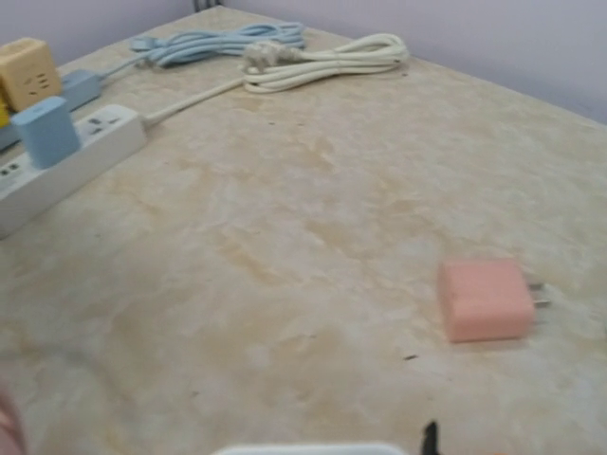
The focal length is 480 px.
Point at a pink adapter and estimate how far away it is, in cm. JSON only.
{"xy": [487, 300], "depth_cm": 22.8}
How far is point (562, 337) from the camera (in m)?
0.237
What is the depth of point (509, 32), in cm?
43.5
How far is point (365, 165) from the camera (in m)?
0.369
